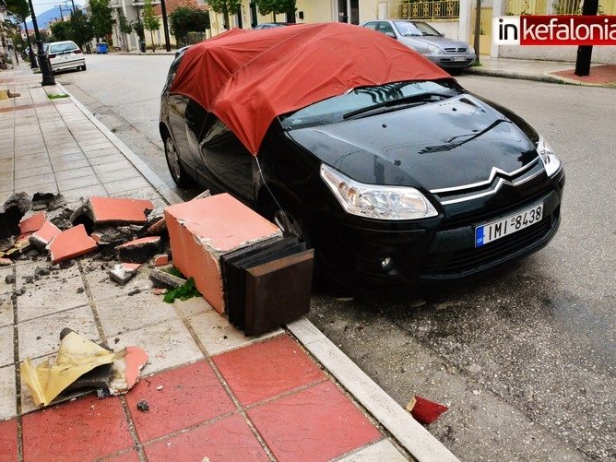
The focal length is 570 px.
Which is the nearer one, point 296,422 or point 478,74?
point 296,422

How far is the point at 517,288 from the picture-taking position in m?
4.03

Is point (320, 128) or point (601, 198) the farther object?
point (601, 198)

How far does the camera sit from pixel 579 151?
7426 millimetres

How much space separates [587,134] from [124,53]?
55.0 metres

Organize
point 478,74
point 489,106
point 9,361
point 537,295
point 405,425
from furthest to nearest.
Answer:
point 478,74 → point 489,106 → point 537,295 → point 9,361 → point 405,425

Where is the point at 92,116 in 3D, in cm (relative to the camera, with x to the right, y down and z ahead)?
(-496, -264, 1299)

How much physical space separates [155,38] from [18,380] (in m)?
71.0

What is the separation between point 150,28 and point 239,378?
66.0 meters

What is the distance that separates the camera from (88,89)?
20526mm

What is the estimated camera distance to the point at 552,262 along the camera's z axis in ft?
14.4

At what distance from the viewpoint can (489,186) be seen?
11.5 feet

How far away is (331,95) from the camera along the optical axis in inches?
176

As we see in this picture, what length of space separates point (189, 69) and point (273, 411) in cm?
392

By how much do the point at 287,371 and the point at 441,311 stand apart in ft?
4.05

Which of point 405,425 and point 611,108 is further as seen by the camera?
point 611,108

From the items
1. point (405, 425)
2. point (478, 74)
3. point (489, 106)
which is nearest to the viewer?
point (405, 425)

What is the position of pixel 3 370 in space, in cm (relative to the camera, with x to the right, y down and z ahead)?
(-173, 79, 318)

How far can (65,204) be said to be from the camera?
6171 millimetres

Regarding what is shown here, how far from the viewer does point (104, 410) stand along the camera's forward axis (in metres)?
2.83

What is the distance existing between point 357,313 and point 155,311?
1.36m

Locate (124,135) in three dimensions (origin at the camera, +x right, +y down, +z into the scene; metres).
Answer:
(-3.53, -1.85, 10.87)

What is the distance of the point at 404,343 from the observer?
3.49 m
